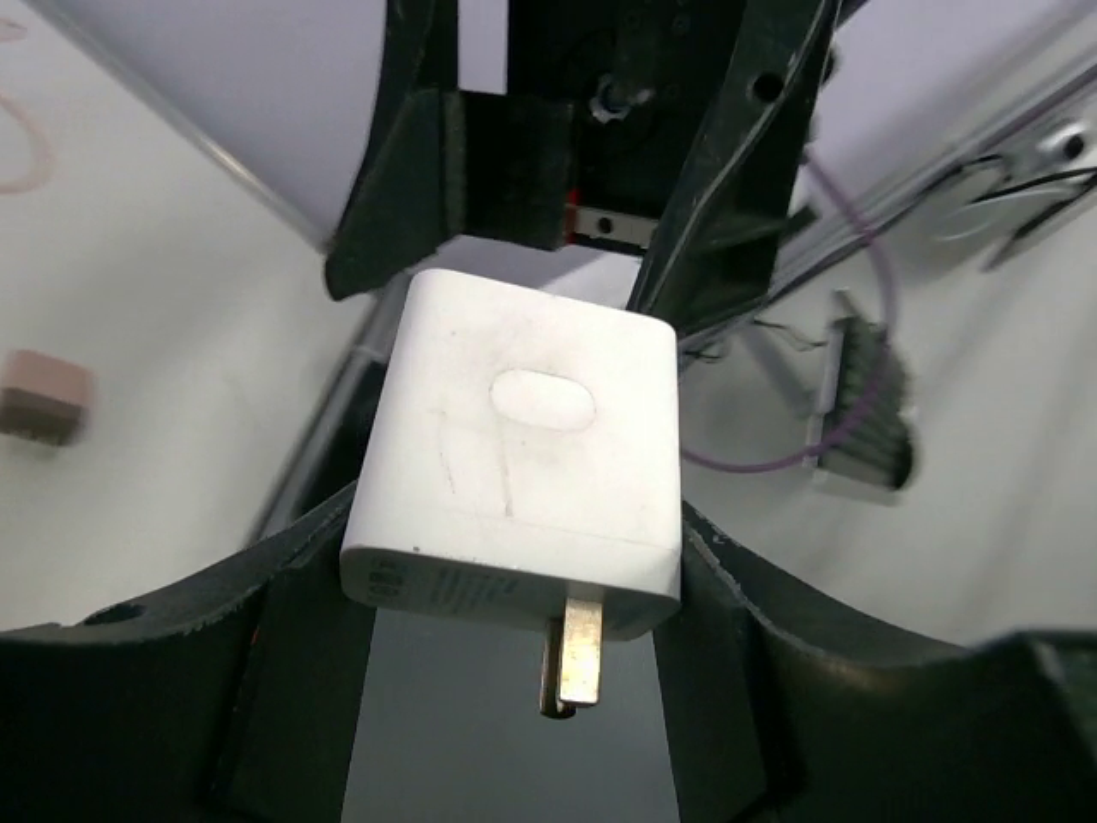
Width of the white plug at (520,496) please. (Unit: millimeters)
roughly 51 mm
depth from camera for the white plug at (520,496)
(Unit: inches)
It's about 4.1 in away.
